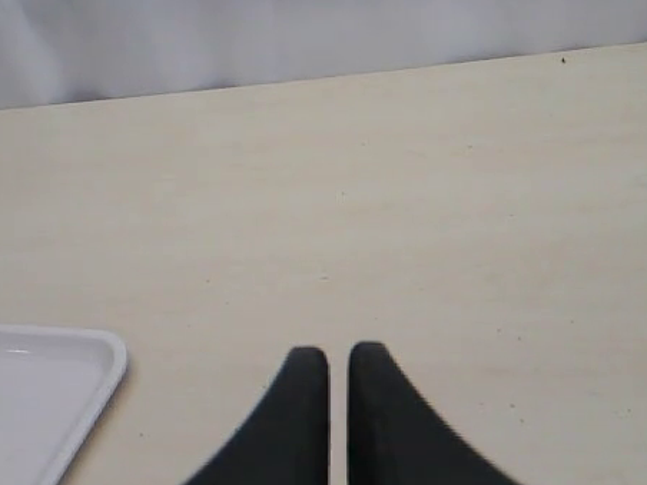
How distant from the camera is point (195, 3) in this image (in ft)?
2.154

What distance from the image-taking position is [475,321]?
390 mm

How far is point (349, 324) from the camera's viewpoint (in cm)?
40.2

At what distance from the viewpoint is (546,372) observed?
0.354 meters

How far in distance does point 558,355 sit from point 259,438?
30.7cm

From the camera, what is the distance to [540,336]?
37.4 centimetres

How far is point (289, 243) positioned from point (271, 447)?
391 millimetres

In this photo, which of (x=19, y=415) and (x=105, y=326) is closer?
(x=19, y=415)

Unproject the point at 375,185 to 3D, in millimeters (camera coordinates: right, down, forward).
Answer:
(38, -42, 518)

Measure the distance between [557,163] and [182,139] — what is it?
1.040 feet

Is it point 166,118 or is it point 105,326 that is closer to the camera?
point 105,326

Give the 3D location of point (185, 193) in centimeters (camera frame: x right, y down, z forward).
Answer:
(-10.7, -3.8, 54.5)

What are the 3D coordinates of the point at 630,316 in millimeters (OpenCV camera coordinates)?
(162, 39, 378)

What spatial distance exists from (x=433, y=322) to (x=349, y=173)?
0.177 metres

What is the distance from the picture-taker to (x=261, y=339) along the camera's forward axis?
1.315 ft

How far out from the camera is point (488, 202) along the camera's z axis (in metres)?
0.481

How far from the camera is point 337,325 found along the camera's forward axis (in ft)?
1.319

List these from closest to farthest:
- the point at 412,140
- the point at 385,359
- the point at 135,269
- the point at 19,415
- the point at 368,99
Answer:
the point at 385,359 < the point at 19,415 < the point at 135,269 < the point at 412,140 < the point at 368,99

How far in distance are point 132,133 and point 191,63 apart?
10.1 cm

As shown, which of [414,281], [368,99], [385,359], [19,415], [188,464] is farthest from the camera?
[368,99]

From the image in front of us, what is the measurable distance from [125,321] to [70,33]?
0.380m

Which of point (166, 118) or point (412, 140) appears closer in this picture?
point (412, 140)

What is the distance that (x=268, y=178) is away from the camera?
1.799ft
